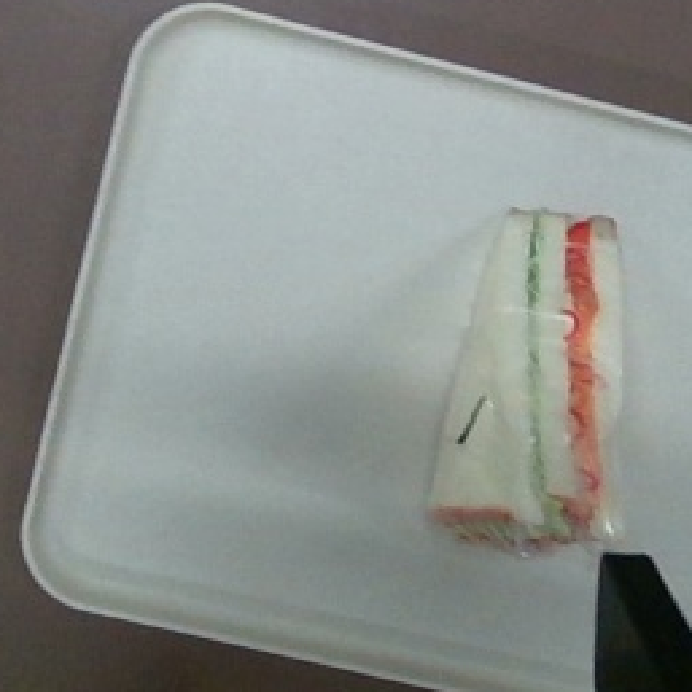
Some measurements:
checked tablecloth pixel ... not in view
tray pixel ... (232, 249)
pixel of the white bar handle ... not in this picture
